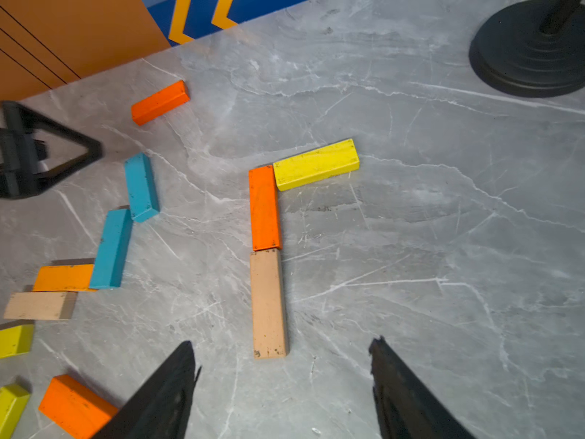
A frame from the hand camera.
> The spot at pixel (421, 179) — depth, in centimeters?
25.3 centimeters.
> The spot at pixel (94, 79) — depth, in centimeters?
43.9 centimeters.
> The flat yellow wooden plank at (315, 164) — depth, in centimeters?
26.6 centimeters.
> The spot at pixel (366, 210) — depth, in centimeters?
25.4 centimeters.
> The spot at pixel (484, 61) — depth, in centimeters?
26.6 centimeters.
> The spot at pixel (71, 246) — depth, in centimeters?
32.4 centimeters.
